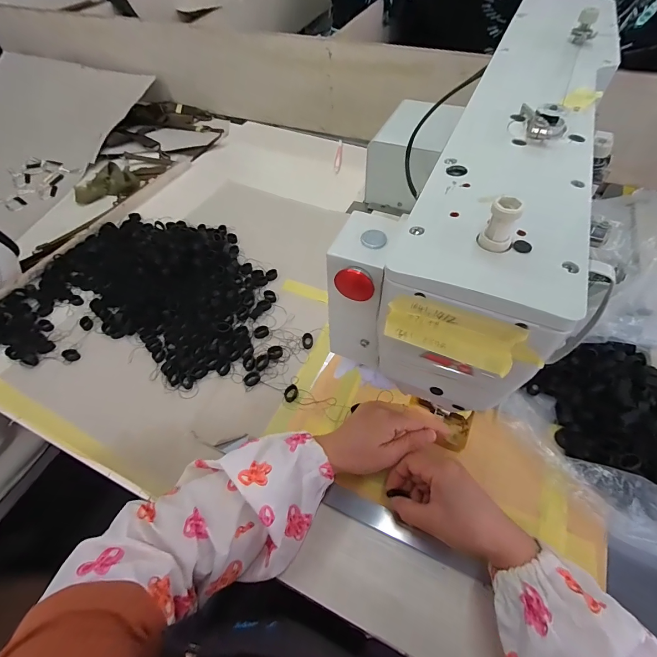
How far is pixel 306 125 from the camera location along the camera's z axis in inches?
40.19

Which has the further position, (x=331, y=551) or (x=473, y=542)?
(x=331, y=551)

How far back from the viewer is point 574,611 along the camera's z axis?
248mm

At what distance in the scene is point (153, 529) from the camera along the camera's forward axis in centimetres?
30.1

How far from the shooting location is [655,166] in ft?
2.397

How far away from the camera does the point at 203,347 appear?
1.608 feet

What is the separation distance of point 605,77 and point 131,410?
0.688 meters

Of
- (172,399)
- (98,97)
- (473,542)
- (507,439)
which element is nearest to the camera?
(473,542)

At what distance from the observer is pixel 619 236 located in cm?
52.9

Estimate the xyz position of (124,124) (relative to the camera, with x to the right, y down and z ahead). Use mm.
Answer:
(-590, -590, 1038)

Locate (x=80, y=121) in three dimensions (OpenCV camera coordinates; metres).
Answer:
(-0.765, -0.637, 1.102)

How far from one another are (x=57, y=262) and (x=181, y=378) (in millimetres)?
332

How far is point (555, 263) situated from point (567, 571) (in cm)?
23.6

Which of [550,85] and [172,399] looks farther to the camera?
[172,399]

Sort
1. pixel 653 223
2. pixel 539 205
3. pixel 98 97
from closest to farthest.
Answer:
pixel 539 205
pixel 653 223
pixel 98 97

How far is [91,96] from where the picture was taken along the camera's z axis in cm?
109.8

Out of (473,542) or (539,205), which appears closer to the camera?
(539,205)

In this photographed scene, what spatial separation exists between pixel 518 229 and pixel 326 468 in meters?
0.262

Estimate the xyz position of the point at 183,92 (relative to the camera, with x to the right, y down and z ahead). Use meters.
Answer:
(-0.459, -0.743, 1.129)

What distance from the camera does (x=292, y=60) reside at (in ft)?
3.161

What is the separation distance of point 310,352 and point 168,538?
0.849 feet

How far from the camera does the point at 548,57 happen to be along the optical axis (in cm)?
41.3

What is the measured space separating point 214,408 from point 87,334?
0.765 ft
